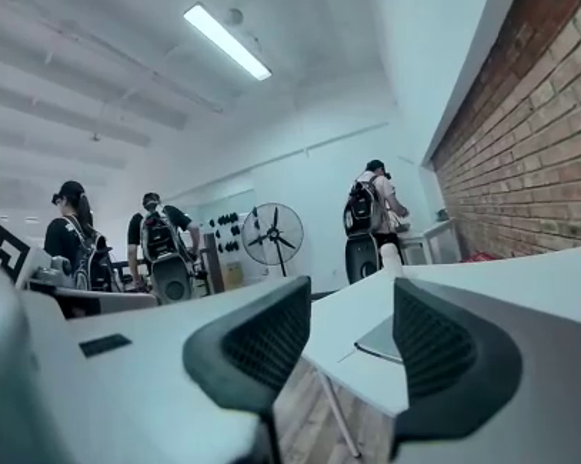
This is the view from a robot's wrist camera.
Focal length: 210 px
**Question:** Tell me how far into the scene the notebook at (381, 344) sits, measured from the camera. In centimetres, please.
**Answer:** 39.8

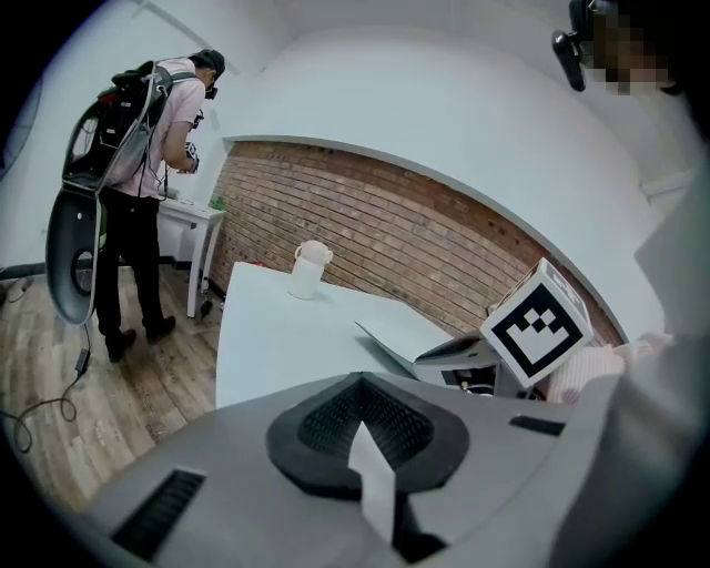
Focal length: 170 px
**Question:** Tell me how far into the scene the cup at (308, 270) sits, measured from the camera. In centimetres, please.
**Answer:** 36.5

